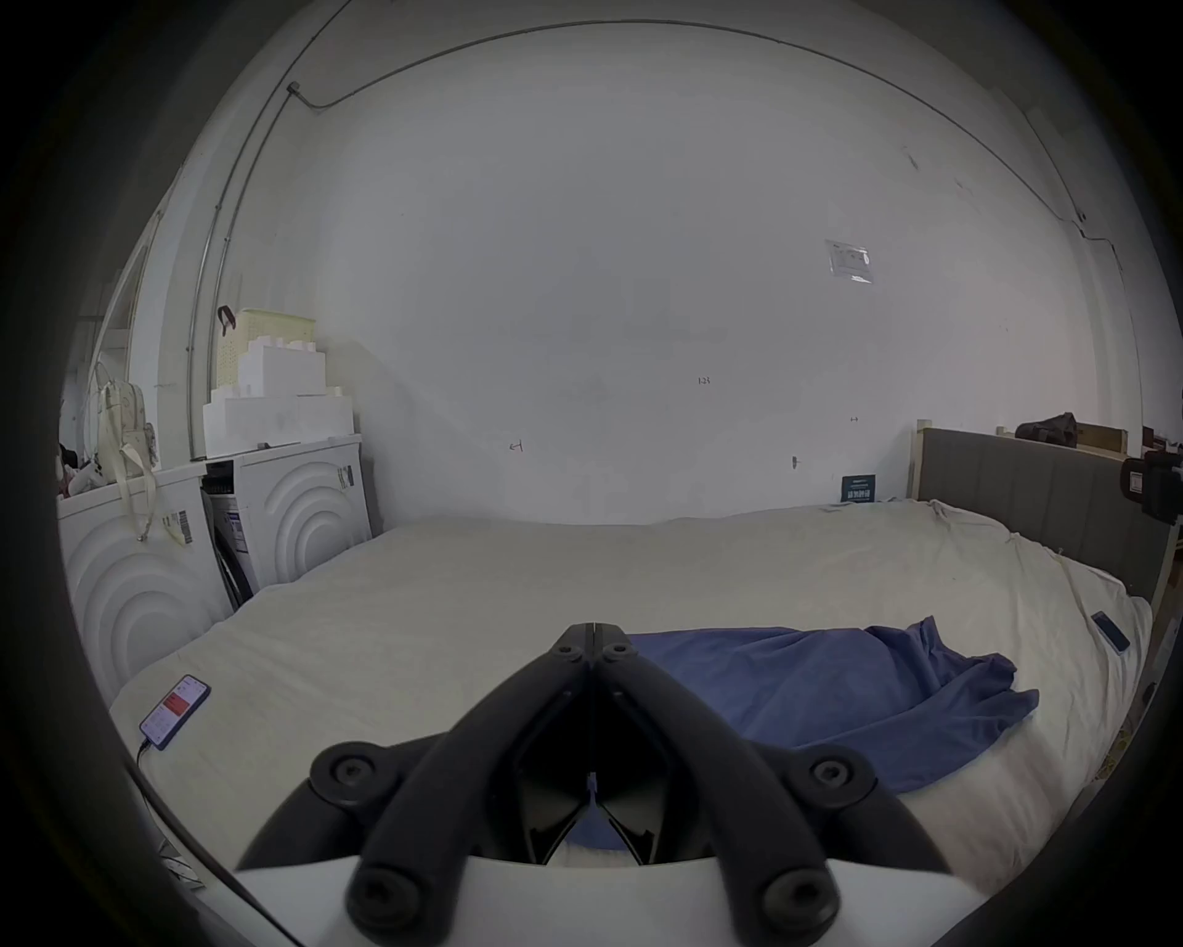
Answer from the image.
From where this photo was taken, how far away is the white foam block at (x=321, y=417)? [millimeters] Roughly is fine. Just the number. 946
